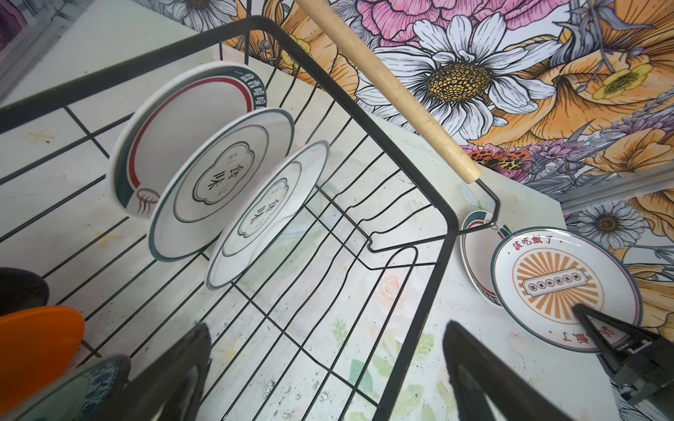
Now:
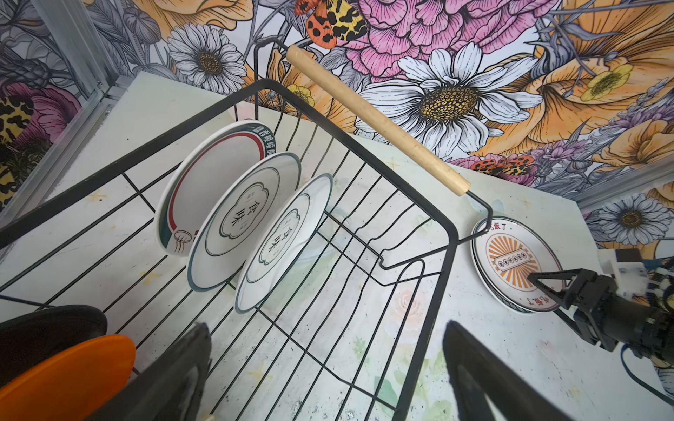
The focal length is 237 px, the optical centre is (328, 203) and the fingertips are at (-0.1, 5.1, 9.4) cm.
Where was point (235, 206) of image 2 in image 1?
[213, 166]
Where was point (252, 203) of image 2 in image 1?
[234, 166]
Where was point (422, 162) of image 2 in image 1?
[434, 140]
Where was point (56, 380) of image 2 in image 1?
out of view
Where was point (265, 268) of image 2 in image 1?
[245, 241]
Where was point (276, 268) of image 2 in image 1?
[257, 242]
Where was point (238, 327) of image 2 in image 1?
[210, 301]
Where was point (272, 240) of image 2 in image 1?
[255, 211]
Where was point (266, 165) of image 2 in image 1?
[253, 121]
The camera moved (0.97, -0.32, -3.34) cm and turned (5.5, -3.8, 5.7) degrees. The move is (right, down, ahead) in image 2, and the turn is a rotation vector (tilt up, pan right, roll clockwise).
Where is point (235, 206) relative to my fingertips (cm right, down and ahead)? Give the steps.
In image 1: (213, 166)
Lens distortion: small
With the camera's turn undone = (213, 166) rotated by (-5.5, 3.8, -5.7) degrees = (231, 200)
Parallax in y = 200 - 206 = -6 px, too small to triangulate
Estimated depth ~ 24.8 cm
Right of the camera = (x - centre x) * depth / focal length = (235 - 328) * 24.8 / 237 = -9.7 cm
Down from the camera = (y - centre y) * depth / focal length = (206 - 203) * 24.8 / 237 = 0.3 cm
From the fingertips = (right, down, depth) - fingertips = (-9.7, 0.3, 24.8) - (-0.1, 5.1, 9.4) = (-9.6, -4.8, 15.4) cm
Between the fingers? no
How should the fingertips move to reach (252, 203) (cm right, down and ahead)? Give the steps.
In image 1: (234, 166)
Lens distortion: small
With the camera's turn undone = (234, 166) rotated by (-5.5, 3.8, -5.7) degrees = (250, 198)
Parallax in y = 198 - 203 = -5 px, too small to triangulate
Estimated depth ~ 28.1 cm
Right of the camera = (x - centre x) * depth / focal length = (252 - 328) * 28.1 / 237 = -9.0 cm
Down from the camera = (y - centre y) * depth / focal length = (203 - 203) * 28.1 / 237 = 0.0 cm
From the fingertips = (right, down, depth) - fingertips = (-9.0, 0.0, 28.1) - (-0.1, 5.1, 9.4) = (-8.9, -5.1, 18.7) cm
Between the fingers? no
